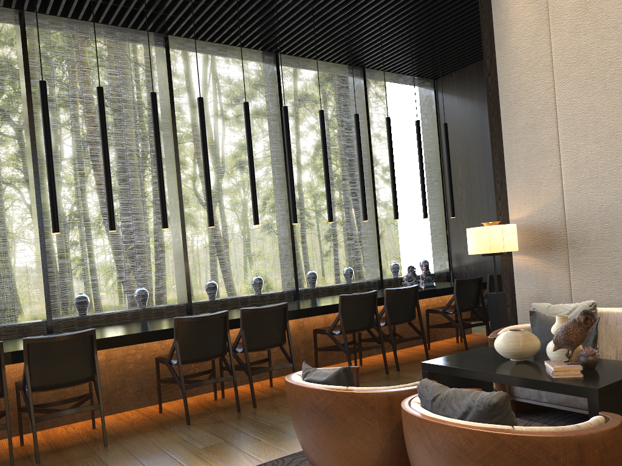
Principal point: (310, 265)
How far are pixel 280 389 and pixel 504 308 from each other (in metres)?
2.13

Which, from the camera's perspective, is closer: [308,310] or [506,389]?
[506,389]

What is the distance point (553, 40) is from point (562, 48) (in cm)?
11

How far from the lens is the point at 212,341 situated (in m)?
4.35

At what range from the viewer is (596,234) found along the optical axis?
3822mm

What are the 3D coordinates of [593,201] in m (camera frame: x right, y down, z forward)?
(2.01, -0.45, 3.82)

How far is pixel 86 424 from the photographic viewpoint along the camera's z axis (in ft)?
14.3

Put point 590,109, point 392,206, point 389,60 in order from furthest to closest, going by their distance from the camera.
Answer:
point 392,206 → point 389,60 → point 590,109

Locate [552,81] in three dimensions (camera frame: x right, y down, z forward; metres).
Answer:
(1.80, -1.37, 4.01)

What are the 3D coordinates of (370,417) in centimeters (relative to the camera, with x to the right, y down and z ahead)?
(26, 67, 235)

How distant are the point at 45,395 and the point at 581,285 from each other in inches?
167

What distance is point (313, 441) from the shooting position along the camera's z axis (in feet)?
8.21

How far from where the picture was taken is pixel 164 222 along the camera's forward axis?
16.2 ft

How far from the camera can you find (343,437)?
2.39m

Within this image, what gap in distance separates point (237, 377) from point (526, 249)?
291cm

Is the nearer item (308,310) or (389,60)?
(308,310)

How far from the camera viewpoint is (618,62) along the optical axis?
3.61 m

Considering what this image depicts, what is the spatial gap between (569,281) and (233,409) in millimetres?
2814

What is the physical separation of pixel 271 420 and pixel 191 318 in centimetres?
100

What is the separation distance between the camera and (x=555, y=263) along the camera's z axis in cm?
409

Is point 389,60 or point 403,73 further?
point 403,73

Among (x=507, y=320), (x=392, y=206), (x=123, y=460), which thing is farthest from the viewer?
(x=392, y=206)

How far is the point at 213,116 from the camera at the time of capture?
663 cm
